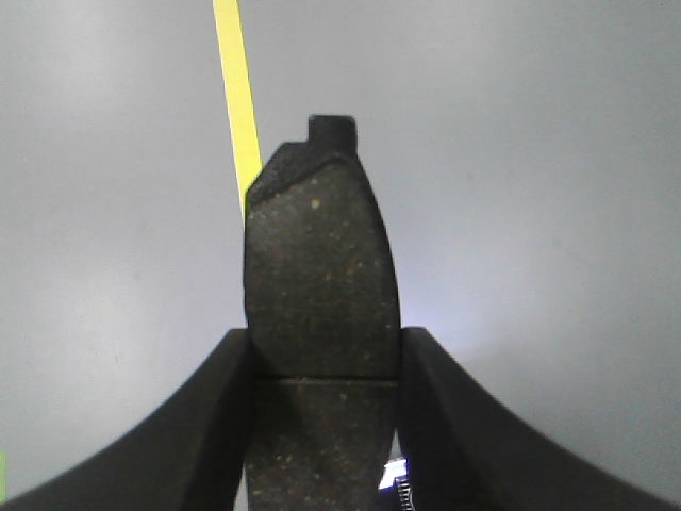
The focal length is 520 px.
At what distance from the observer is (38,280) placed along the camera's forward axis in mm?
1010

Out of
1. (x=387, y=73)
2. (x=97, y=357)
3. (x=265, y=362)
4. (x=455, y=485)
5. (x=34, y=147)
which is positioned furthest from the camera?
(x=387, y=73)

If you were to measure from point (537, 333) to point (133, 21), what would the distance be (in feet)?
3.666

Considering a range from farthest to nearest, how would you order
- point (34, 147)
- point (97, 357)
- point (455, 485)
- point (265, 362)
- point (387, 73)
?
point (387, 73)
point (34, 147)
point (97, 357)
point (265, 362)
point (455, 485)

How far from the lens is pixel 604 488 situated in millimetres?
63

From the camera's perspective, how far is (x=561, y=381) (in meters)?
1.086

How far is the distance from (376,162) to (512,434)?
111.9 cm

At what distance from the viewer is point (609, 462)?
1.050 meters

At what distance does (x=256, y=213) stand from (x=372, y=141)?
1.105 metres

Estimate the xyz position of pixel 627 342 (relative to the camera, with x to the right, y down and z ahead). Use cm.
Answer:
(63.5, 22.7, 113.2)

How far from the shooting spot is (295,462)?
120mm

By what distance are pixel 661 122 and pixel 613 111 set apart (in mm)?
130

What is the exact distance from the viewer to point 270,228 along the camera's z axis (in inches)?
4.44

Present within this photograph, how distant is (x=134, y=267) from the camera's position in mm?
1037

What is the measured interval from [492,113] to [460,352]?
570 mm

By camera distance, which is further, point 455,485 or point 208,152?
point 208,152

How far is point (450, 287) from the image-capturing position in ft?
3.650

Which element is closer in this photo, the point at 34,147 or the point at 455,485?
the point at 455,485

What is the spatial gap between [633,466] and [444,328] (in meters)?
0.457

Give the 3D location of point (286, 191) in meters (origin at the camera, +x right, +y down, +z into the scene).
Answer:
(-0.009, -0.009, 0.111)

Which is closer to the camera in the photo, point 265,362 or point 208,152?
point 265,362

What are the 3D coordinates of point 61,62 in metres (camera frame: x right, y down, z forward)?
(-0.576, -0.374, 1.148)

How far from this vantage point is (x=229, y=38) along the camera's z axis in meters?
1.218
